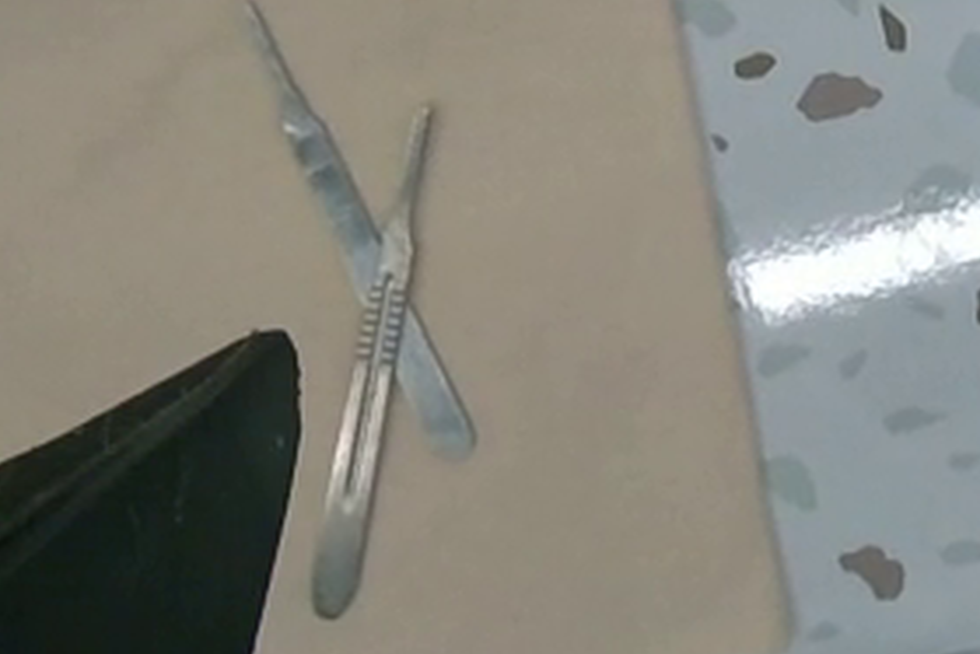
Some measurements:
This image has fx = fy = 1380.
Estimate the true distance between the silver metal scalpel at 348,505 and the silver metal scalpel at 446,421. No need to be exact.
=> 3 centimetres
